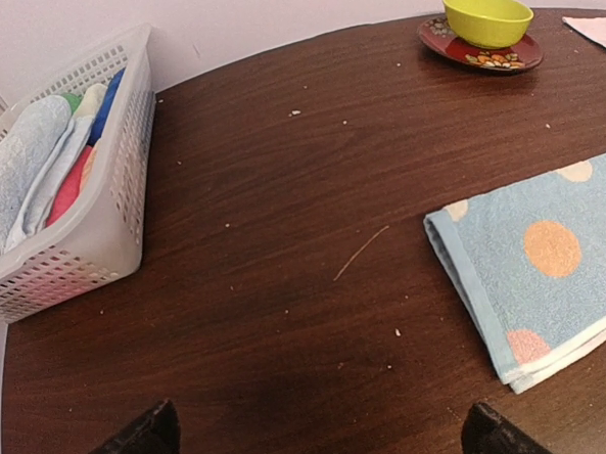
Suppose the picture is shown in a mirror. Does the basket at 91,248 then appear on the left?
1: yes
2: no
2
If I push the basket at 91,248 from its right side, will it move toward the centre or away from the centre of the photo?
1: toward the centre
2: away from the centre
2
